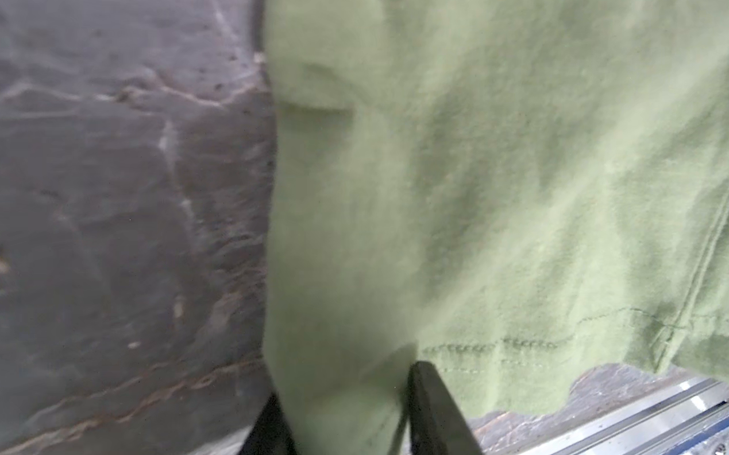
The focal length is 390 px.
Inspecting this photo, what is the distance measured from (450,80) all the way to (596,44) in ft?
0.112

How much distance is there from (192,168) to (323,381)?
0.044 metres

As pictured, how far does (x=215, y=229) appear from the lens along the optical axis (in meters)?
0.073

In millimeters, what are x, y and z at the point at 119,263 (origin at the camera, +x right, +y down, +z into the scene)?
(-43, 5, 69)

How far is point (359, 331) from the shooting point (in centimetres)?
7.8

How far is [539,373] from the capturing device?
0.385 ft

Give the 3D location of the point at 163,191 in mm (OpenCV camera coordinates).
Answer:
(-35, -6, 66)

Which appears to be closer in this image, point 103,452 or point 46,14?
point 46,14

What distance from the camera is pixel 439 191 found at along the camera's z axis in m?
0.080

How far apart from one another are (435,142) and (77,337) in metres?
0.075

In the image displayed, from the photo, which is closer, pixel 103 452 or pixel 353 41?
pixel 353 41

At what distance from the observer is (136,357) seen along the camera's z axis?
78mm

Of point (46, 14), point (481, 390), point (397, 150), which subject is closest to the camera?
point (46, 14)

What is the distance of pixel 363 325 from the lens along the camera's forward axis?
7.8 cm

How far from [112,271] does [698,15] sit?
0.136m

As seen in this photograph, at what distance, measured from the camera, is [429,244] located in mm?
83

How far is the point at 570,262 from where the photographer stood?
10.5 cm

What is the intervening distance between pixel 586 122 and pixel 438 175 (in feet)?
0.119

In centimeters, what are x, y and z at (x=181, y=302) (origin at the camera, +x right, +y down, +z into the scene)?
(-3.6, 1.3, 7.7)

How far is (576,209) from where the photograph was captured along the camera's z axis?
0.322 ft

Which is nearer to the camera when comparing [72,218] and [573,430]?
[72,218]

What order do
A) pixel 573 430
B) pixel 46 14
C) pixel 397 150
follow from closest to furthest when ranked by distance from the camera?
pixel 46 14 < pixel 397 150 < pixel 573 430

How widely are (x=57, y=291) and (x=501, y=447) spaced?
5.99 inches
